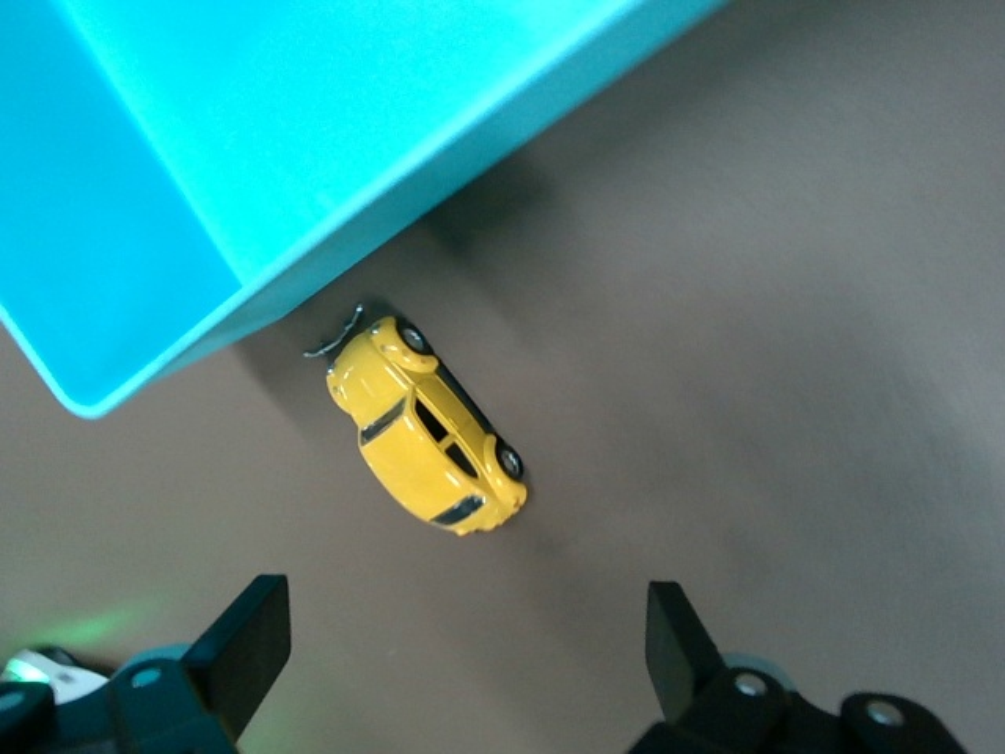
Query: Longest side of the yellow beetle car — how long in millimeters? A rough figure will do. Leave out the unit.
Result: 113
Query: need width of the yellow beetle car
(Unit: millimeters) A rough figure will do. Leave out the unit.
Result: 52
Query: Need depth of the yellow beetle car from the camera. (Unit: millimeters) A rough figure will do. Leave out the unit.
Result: 248
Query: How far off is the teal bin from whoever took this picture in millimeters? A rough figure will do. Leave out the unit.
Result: 273
